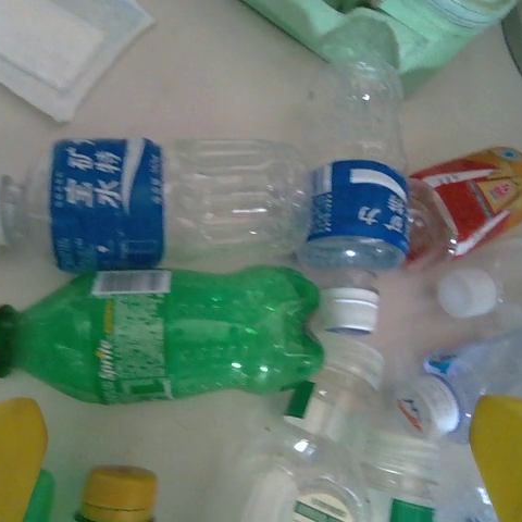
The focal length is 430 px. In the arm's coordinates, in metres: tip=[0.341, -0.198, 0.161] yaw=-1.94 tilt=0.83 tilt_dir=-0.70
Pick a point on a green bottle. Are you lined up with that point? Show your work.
Green bottle: pixel (152, 337)
Where the gripper would land if it went straight down: (166, 410)
Gap right in the picture ≈ -0.015 m
Gap up in the picture ≈ 0.027 m
Picture right, in the arm's axes = (cos(yaw), sin(yaw)) = (cos(-1.94), sin(-1.94)) = (-0.361, -0.933)
Picture up, in the arm's axes = (-sin(yaw), cos(yaw)) = (0.933, -0.361)
Move = gap right × picture right + gap up × picture up = -0.015 × (-0.361, -0.933) + 0.027 × (0.933, -0.361) = (0.031, 0.004) m
Target = tip + move = (0.341, -0.198) + (0.031, 0.004) = (0.372, -0.194) m
Length of the move = √(0.031² + 0.004²) = 0.031 m
Lined up (within 0.02 m)? 0.031 ≥ 0.02, so no
